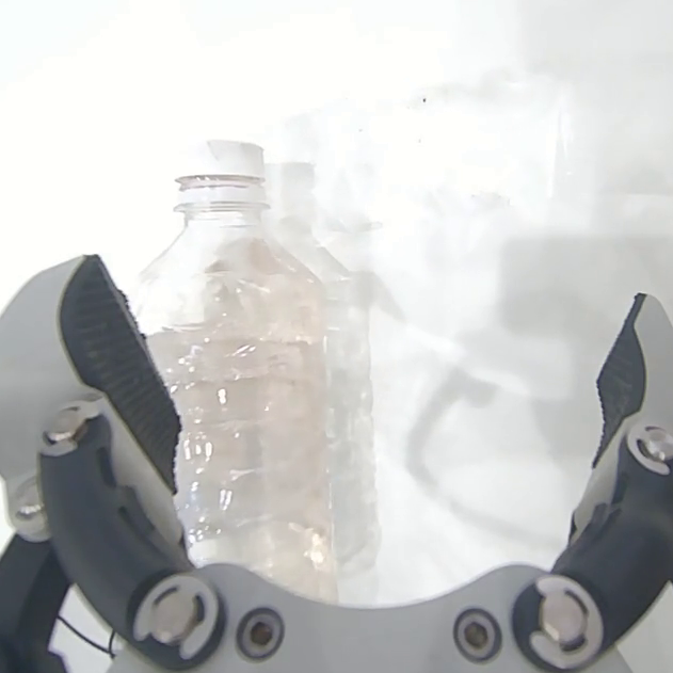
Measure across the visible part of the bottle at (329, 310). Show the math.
Physical size ≈ 16.2 cm
Edges: (303, 164), (375, 559)
Size in pixels = √((375 - 303)² + (559 - 164)²) = 402 px
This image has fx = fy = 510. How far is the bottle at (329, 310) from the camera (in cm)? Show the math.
Depth = focal length · physical size / size in pixels = 510 · 16.2 / 402 = 20.6 cm
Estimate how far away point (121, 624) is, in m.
0.062
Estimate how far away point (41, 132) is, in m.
0.233
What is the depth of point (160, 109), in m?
0.213
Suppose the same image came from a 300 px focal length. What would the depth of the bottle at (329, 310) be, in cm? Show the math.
Depth = focal length · physical size / size in pixels = 300 · 16.2 / 402 = 12.1 cm
